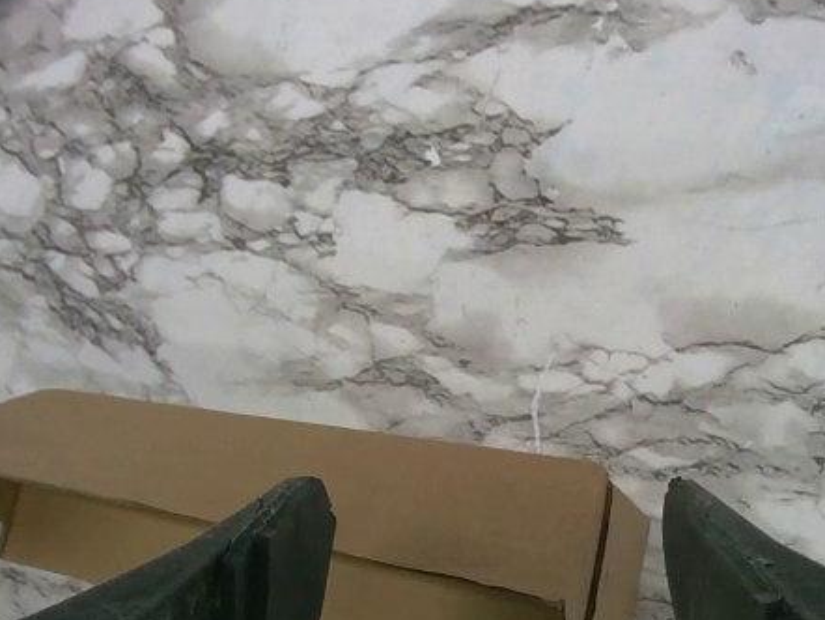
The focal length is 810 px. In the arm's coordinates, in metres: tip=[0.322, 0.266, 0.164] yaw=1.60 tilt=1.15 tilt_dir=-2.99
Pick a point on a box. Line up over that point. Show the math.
Box: at (491, 538)
Going straight down, the gripper lands at: (544, 520)
Error right in the image ≈ -0.011 m
Error up in the image ≈ -0.005 m
Image right, in the arm's axes = (cos(yaw), sin(yaw)) = (cos(1.60), sin(1.60)) = (-0.029, 1.000)
Image up, in the arm's axes = (-sin(yaw), cos(yaw)) = (-1.000, -0.029)
Move = error right × image right + error up × image up = -0.011 × (-0.029, 1.000) + (-0.005) × (-1.000, -0.029) = (0.005, -0.011) m
Target = tip + move = (0.322, 0.266) + (0.005, -0.011) = (0.327, 0.255) m
Length of the move = √(0.005² + (-0.011)²) = 0.012 m
Lined up before moving (within 0.02 m)? 0.012 < 0.02, so yes
